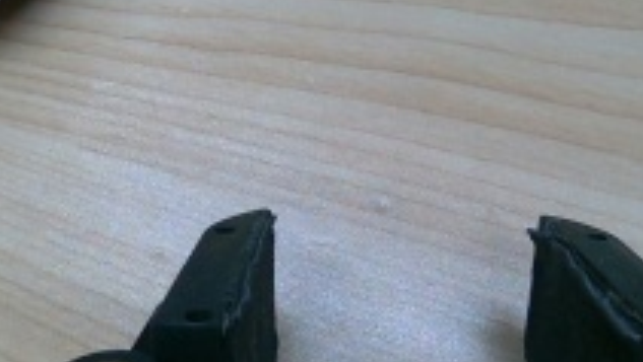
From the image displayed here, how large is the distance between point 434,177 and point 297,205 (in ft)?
0.088

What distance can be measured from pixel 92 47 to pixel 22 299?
0.061 metres

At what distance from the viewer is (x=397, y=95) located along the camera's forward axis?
140 millimetres

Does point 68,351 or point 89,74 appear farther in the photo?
point 89,74

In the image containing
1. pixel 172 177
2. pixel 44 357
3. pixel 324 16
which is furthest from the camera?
pixel 324 16

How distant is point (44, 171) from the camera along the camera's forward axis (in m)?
0.130

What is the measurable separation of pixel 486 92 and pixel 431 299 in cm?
5.0

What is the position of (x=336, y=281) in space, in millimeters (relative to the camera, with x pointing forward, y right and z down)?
(115, 3, 18)

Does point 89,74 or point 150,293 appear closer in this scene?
point 150,293

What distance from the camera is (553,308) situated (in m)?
0.084

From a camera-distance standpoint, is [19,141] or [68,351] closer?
[68,351]

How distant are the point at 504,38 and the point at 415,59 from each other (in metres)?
0.021

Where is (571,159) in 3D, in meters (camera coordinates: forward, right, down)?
(0.130, 0.049, -0.004)

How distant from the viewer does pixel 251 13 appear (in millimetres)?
155

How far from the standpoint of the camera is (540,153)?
131mm

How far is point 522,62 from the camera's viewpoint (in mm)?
145

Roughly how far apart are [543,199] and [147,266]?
0.244ft

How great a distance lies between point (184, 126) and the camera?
136 millimetres

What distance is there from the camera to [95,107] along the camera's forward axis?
14.0 cm

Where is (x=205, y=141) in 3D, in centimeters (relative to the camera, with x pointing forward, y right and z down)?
(13.4, -2.3, -0.8)

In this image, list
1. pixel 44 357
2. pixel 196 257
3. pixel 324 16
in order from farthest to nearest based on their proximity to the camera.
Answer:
1. pixel 324 16
2. pixel 44 357
3. pixel 196 257

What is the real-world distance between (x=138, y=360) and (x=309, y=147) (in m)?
0.071

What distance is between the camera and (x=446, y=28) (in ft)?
0.496
